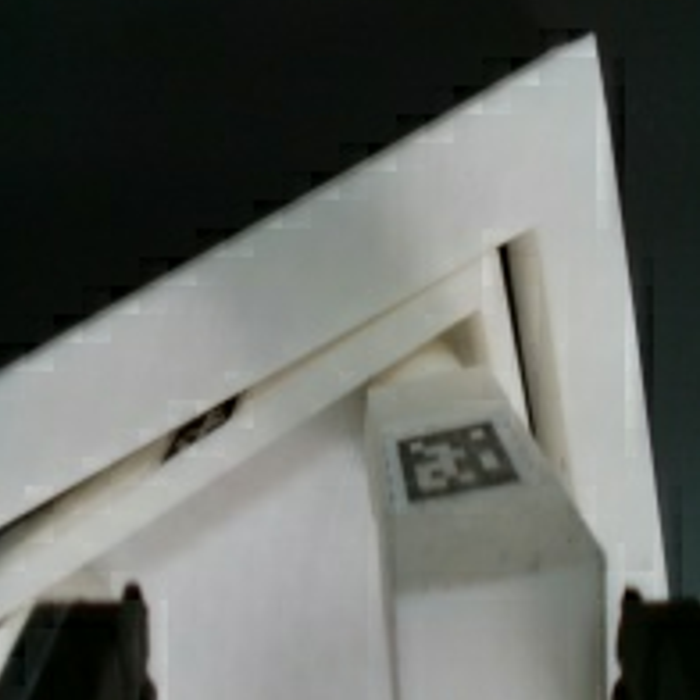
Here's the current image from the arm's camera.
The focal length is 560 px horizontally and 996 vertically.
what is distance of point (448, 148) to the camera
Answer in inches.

About 5.1 inches from the camera.

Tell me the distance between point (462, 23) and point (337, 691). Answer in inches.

I get 4.6 inches.

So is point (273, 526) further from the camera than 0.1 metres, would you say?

Yes.

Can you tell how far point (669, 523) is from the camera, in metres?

About 0.174 metres from the camera.

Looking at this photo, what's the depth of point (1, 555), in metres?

Looks like 0.144 metres.

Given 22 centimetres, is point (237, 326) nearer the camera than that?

Yes.

